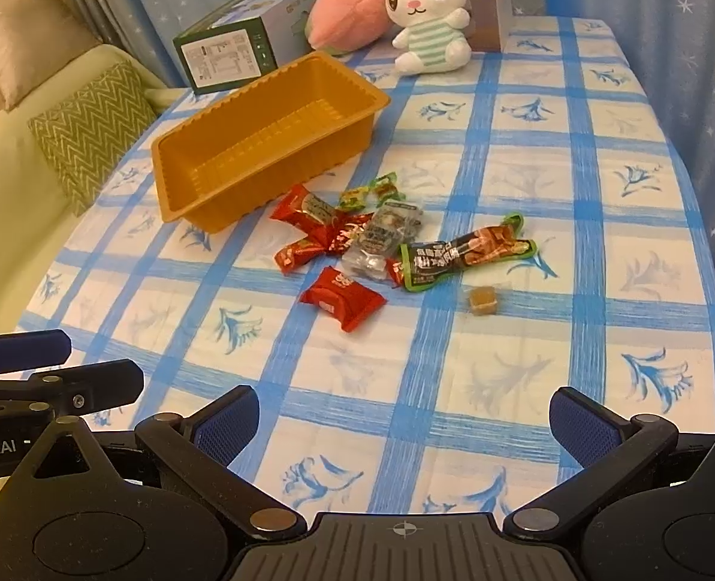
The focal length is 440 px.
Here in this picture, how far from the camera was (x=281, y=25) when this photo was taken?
2.175 feet

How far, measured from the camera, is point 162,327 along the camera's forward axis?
429mm

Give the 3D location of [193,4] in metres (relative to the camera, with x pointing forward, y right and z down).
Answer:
(1.140, -0.544, -0.890)

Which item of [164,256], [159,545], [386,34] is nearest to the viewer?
[159,545]

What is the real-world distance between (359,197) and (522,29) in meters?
0.495

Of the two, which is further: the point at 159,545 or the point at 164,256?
the point at 164,256

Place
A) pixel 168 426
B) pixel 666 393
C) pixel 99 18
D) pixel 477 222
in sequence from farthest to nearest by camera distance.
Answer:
pixel 99 18
pixel 477 222
pixel 666 393
pixel 168 426

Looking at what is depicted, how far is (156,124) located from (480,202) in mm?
636

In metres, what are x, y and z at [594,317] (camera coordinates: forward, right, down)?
(0.311, 0.182, 0.022)

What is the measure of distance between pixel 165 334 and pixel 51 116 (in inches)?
47.31

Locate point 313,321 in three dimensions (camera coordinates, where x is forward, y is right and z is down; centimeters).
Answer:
(38.3, -3.8, 2.7)

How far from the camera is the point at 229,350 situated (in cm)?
38.8

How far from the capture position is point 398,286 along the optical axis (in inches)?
14.76

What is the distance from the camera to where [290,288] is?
16.31 inches

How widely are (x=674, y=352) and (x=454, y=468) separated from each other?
186 millimetres

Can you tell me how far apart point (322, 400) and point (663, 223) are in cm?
34.1

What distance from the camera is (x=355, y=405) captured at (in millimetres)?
326

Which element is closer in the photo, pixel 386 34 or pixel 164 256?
pixel 164 256

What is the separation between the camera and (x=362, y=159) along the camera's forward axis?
0.505 meters

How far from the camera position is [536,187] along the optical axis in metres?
0.410

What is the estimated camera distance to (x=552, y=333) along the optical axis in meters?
0.315

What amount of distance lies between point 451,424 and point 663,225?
26.8cm

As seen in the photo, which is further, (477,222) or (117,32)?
(117,32)
